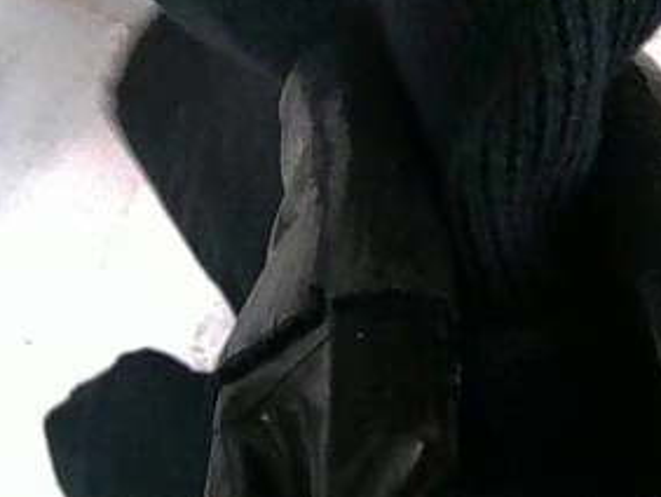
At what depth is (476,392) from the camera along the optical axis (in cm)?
6.6

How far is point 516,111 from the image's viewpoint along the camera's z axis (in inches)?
2.45

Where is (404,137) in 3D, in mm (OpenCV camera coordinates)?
(5, -8, 67)

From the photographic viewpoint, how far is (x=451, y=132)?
0.213 ft

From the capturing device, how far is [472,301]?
0.222ft

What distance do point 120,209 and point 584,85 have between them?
734mm

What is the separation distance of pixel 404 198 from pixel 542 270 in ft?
0.04

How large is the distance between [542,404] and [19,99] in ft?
2.33

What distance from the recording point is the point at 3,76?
2.345ft

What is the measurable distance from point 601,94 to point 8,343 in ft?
2.44

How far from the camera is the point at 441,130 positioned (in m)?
0.07

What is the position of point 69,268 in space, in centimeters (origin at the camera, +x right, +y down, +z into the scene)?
(-20.4, 1.4, 75.3)

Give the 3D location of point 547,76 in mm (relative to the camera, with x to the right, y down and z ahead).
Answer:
(14, -11, 61)

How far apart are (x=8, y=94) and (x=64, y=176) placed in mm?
75

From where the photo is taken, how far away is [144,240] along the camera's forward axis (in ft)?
2.55

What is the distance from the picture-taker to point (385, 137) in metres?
0.07

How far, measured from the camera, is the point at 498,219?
0.216 ft
